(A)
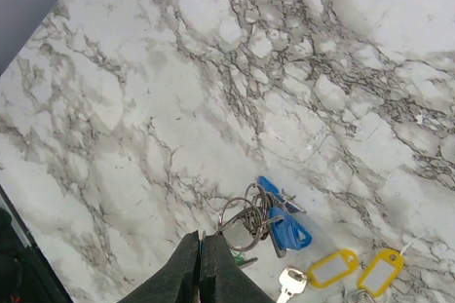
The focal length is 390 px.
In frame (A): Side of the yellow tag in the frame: right.
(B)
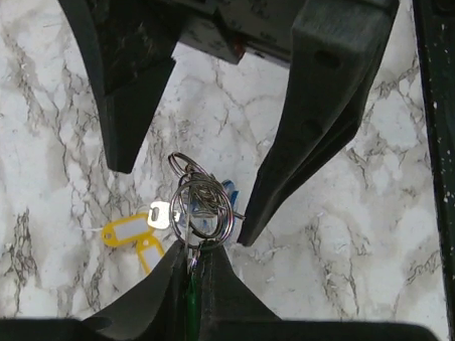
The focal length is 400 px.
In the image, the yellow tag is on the left.
